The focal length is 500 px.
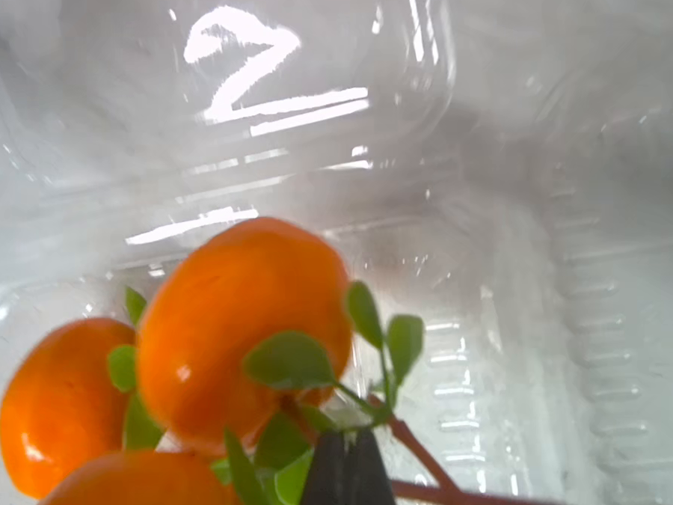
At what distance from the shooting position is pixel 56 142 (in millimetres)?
262

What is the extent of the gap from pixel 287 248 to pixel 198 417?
44 mm

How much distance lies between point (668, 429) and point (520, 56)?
14.5cm

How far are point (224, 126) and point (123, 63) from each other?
0.066 m

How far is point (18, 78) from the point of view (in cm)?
26.7

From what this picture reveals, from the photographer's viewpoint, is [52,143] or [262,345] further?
[52,143]

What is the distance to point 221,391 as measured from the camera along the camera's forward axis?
130 mm

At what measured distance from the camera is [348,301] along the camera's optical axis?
0.145 meters

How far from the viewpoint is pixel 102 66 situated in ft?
0.830

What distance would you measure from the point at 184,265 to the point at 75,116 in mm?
166

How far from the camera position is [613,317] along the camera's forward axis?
19.9 centimetres

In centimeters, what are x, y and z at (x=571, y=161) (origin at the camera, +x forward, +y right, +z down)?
(19.9, 9.5, -3.5)

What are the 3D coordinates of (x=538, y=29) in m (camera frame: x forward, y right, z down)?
(0.199, 0.085, -0.088)

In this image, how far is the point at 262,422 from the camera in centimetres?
13.3

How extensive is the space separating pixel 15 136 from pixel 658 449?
32.6 centimetres

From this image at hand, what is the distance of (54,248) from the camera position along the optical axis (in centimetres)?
26.4

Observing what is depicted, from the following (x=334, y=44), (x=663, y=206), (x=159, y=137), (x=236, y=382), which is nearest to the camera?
(x=236, y=382)

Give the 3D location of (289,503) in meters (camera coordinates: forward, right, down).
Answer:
(0.130, -0.011, 0.054)

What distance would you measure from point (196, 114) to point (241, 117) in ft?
0.079

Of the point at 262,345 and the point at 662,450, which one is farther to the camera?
the point at 662,450

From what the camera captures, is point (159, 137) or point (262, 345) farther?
point (159, 137)

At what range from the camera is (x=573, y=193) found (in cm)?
20.0

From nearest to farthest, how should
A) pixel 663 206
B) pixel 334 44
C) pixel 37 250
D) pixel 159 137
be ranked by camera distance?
pixel 663 206
pixel 334 44
pixel 159 137
pixel 37 250
